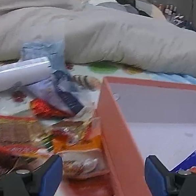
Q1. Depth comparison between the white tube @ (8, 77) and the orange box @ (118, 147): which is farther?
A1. white tube

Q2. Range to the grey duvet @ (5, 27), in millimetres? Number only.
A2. 692

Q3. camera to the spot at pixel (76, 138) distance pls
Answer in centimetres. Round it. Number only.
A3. 47

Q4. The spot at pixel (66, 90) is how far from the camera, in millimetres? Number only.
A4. 567

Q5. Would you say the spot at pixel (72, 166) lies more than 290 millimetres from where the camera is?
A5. Yes

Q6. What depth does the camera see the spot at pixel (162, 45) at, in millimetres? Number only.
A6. 864

